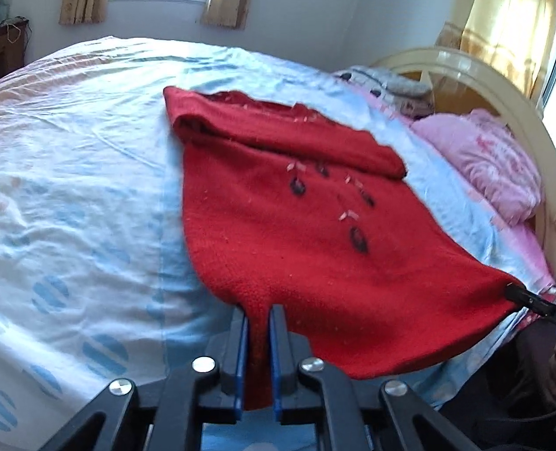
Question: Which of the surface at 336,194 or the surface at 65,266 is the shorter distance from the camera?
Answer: The surface at 65,266.

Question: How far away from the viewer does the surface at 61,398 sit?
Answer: 0.082m.

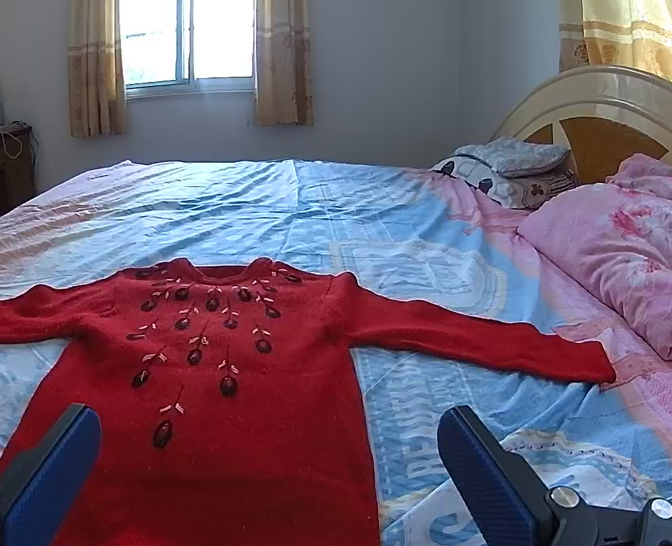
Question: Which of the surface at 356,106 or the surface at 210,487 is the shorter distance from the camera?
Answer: The surface at 210,487.

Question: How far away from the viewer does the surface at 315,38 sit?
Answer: 2.083m.

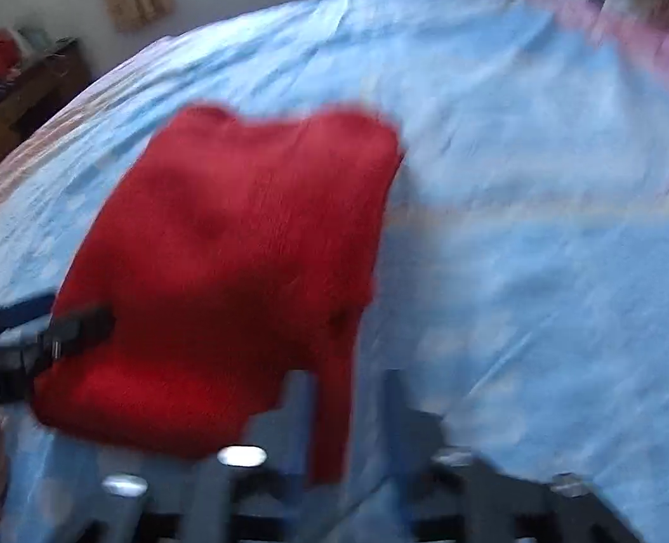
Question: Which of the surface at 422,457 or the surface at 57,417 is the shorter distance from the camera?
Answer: The surface at 422,457.

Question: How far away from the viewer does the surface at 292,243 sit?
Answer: 0.176m.

